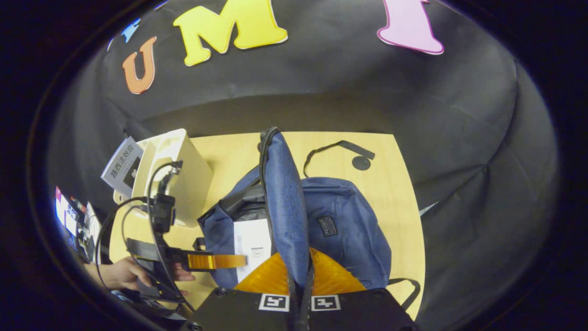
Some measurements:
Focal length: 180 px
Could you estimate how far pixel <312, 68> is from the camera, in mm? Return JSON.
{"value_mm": 386}
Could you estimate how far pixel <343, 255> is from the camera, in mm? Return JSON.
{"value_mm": 288}
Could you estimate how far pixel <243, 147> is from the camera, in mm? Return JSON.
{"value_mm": 593}
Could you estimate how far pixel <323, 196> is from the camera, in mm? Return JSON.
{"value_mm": 387}
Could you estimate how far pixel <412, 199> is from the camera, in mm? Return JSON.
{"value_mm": 385}
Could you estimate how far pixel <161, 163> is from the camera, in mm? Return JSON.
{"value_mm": 373}
